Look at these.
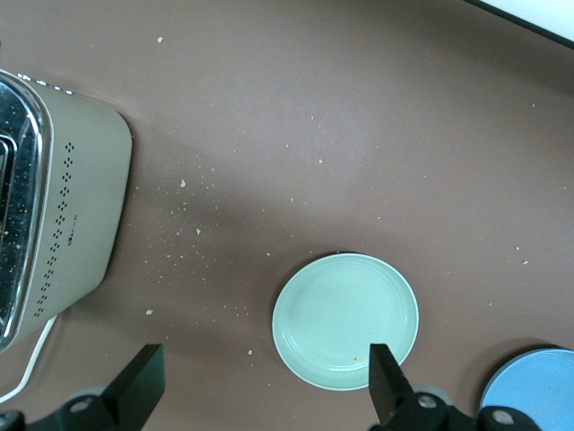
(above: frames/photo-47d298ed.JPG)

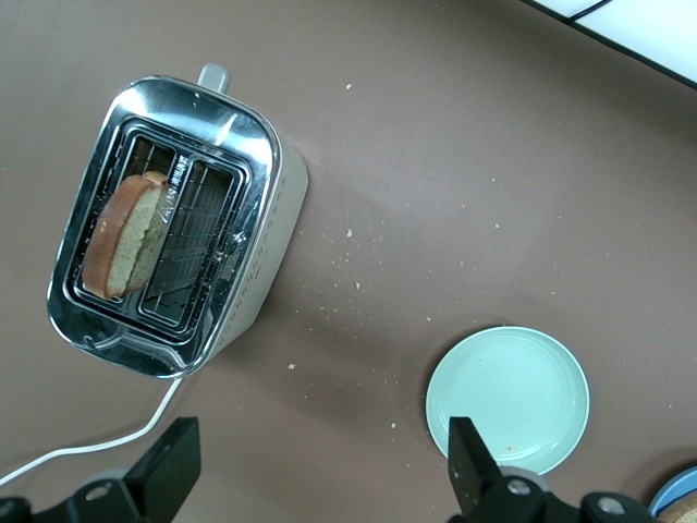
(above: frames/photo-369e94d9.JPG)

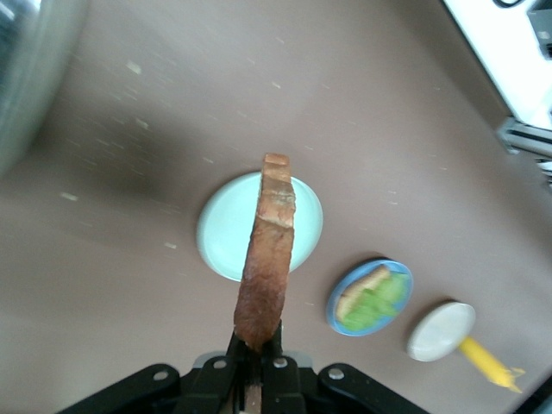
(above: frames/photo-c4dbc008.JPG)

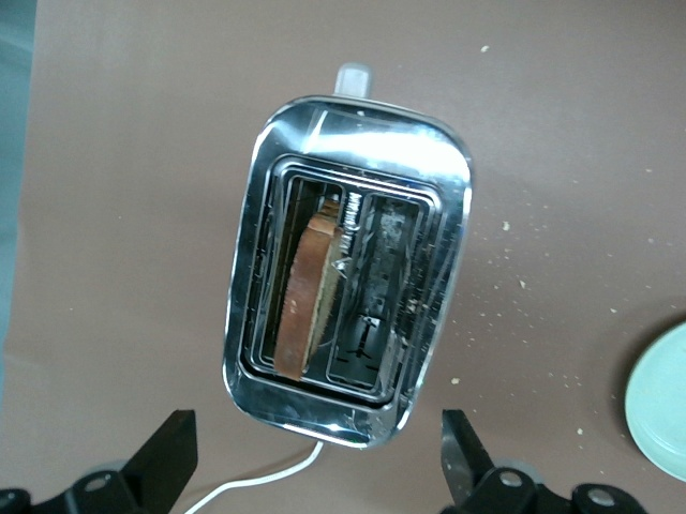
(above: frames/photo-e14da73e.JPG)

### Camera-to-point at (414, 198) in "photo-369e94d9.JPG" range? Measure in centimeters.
Approx. 52 cm.

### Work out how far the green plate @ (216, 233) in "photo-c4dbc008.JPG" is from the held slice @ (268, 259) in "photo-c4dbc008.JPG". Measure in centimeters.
Approx. 40 cm.

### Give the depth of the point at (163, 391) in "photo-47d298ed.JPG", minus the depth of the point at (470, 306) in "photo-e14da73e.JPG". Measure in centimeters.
-31 cm.

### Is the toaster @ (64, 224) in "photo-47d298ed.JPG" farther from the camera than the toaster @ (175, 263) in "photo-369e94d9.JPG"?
Nope.

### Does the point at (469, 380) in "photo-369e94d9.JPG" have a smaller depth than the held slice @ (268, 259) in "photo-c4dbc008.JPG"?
Nope.

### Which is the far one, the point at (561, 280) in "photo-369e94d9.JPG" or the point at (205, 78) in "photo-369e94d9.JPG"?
The point at (561, 280) in "photo-369e94d9.JPG".

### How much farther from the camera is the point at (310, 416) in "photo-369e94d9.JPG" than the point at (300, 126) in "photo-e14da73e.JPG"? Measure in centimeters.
28 cm.

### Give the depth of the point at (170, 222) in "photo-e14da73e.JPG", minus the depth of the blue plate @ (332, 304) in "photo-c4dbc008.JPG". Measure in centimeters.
-19 cm.

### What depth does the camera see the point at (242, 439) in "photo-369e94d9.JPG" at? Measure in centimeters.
Approx. 55 cm.

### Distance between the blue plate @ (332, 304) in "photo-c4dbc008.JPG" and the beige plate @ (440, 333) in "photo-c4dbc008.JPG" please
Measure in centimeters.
Approx. 38 cm.

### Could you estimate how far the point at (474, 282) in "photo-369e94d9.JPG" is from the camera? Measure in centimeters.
Approx. 53 cm.

